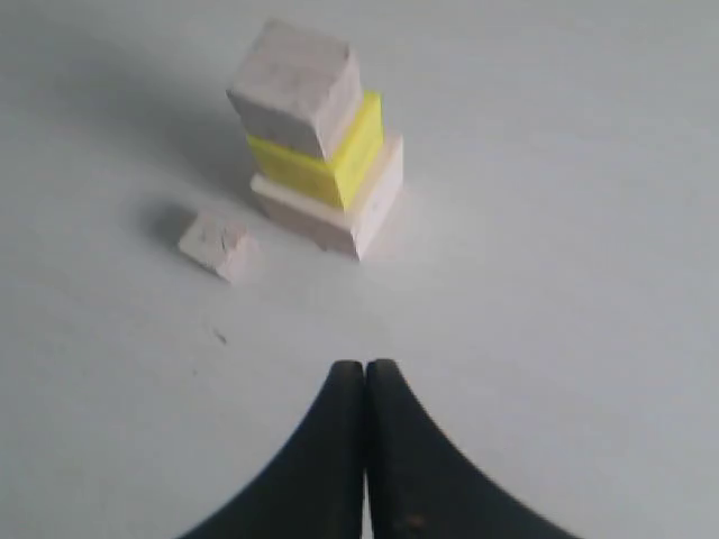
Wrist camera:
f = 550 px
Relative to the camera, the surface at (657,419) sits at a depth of 38.1 centimeters.
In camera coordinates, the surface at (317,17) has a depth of 52.2 centimeters.
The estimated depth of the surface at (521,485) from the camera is 37.5 centimeters.
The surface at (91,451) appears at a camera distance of 41.3 centimeters.
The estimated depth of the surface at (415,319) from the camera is 41.8 centimeters.
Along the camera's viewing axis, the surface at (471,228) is 43.8 centimeters out.
